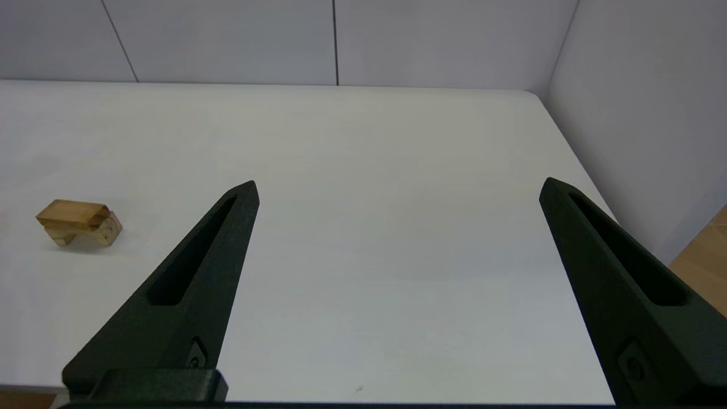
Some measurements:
### What depth would a depth sensor at the camera report for point 20,368 in cm? Roughly is fine. Answer in a sentence.
It's 32 cm away.

### How much distance separates the camera from point 276,88 in cm? Roughly is fine. Answer in a sentence.
It's roughly 76 cm from the lens.

### how far point 275,345 from point 20,368
In cm, please. Roughly is fine. Tell me briefly.
Around 22 cm.

### Find the real distance, not the image one, between point 147,364 and point 694,335. In cm, please. Roughly is fine. Tell me briefly.
Around 10 cm, point to point.

### How far is point 609,158 from point 276,88 in cm? Roughly is fine. Tell me briefly.
Around 62 cm.

